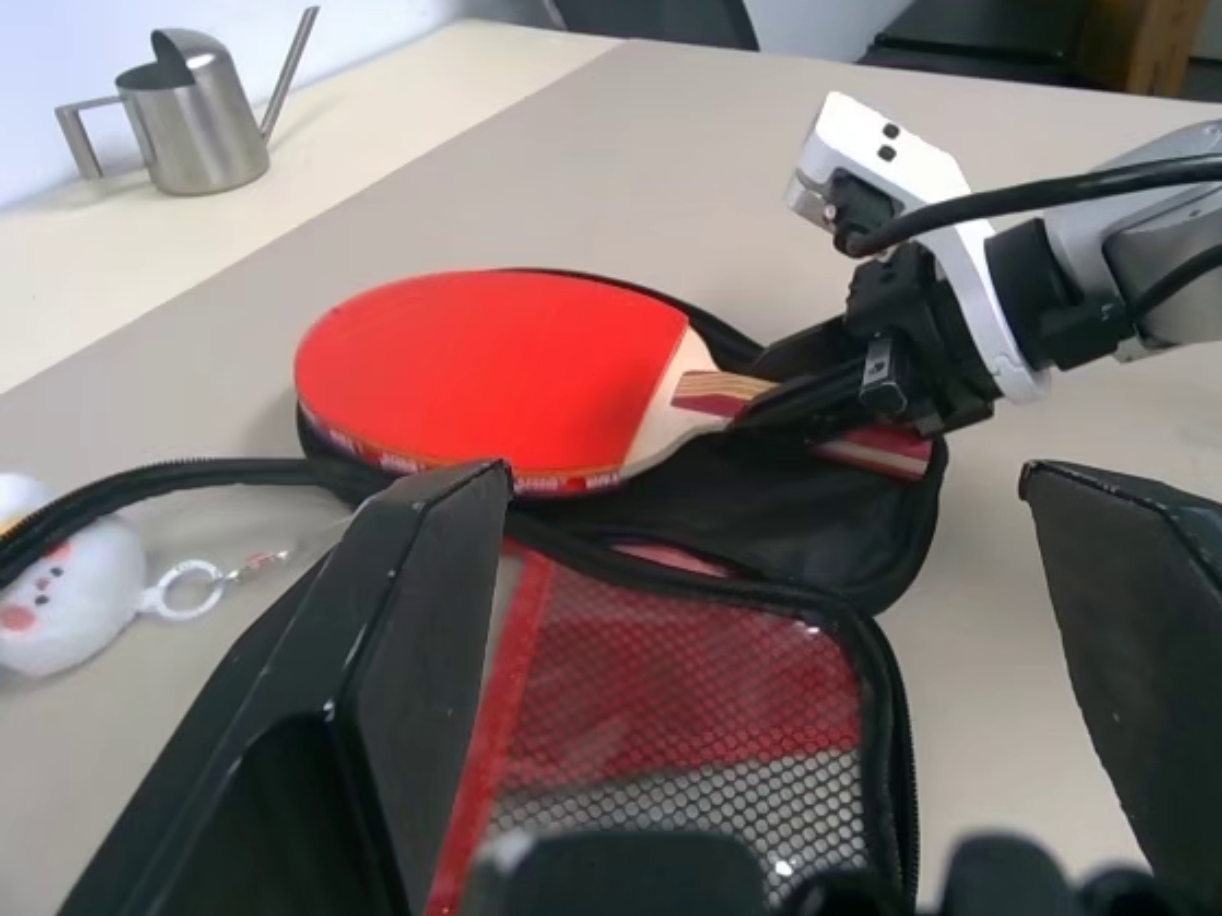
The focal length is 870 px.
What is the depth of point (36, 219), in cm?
57.6
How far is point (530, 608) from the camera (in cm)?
27.8
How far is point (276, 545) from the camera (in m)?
0.32
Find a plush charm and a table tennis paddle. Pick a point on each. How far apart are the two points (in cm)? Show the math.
Plush charm: pixel (66, 608), depth: about 27.6 cm
Table tennis paddle: pixel (576, 379), depth: about 35.0 cm
Difference across the image: about 17.2 cm
Depth difference = 35.0 - 27.6 = 7.4 cm
Total distance = sqrt(difference across the image^2 + depth difference^2) = sqrt(17.2^2 + 7.4^2) = 18.7 cm
